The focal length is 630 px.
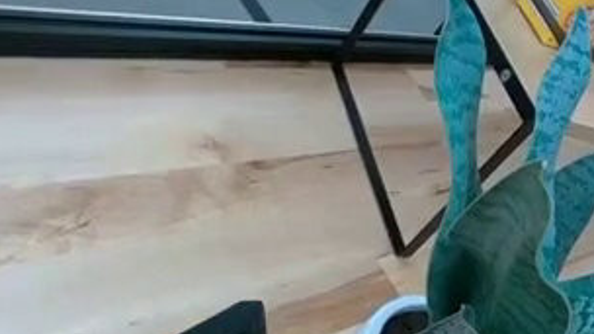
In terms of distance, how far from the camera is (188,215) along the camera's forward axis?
36.8 cm

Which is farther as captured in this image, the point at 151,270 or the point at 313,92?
the point at 313,92

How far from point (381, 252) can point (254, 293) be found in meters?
0.104

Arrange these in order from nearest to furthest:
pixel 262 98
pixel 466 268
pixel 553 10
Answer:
pixel 466 268, pixel 553 10, pixel 262 98

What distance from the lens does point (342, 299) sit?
1.236 ft

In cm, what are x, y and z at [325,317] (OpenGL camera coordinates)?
(1.7, -8.7, -36.3)

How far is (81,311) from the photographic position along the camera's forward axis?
0.304 metres

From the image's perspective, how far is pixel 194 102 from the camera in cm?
43.0

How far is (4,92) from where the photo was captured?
0.369 meters

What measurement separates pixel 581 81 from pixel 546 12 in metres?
0.150

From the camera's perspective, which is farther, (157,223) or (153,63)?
(153,63)

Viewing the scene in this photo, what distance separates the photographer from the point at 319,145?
46.0 centimetres

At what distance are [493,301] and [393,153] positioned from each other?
0.964 feet

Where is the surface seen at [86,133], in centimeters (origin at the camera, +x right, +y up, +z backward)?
(-11.6, 1.8, -37.4)

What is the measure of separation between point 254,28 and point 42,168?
204 millimetres

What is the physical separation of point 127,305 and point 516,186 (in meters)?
0.220

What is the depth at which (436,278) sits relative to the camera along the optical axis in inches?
9.14

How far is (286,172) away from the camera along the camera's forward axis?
426mm

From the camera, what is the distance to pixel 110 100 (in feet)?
1.308

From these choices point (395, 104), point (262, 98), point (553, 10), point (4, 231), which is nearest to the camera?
point (4, 231)

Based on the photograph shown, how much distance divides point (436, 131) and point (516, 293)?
366 millimetres

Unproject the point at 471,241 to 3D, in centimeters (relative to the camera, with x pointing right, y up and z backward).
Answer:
(5.7, -2.4, -20.1)

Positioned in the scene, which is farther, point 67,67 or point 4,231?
point 67,67
